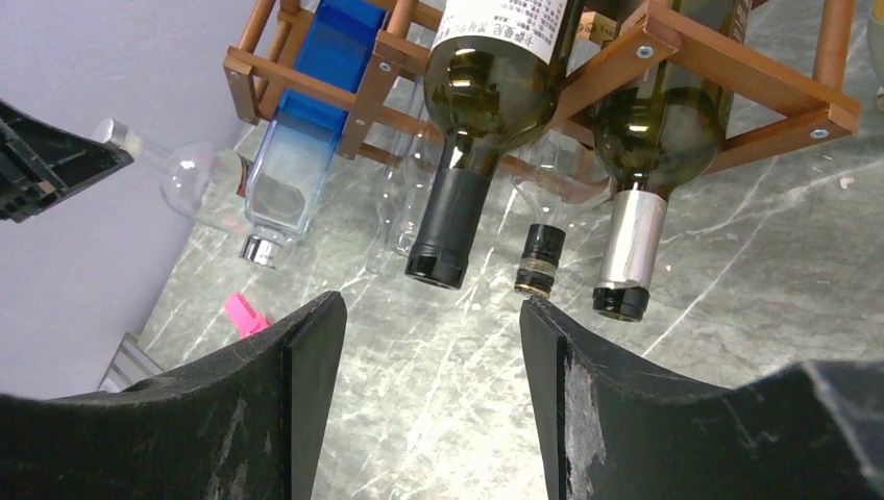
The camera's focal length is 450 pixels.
Q1. For this frame, decide whether the end effector is aligned with the rack near [664, 36] to within 50 mm. Write 1 for yes and 0 for no.
A1. 0

Q2. State whether the bottle near [661, 119] appears left or right of the gripper. Answer in a sentence.
A2. To center on the bottle near [661, 119], the arm must translate right.

Q3. Estimate how far from the lens the rack near [664, 36] is. Report lengths in millimeters. Answer in a sentence.
A3. The distance from the camera to the rack near [664, 36] is 199 mm.

Q4. Looking at this photo, what's the depth of the bottle near [661, 119] (millimeters)? Answer in a sentence.
A4. Looking through the camera, the bottle near [661, 119] is about 248 mm away.

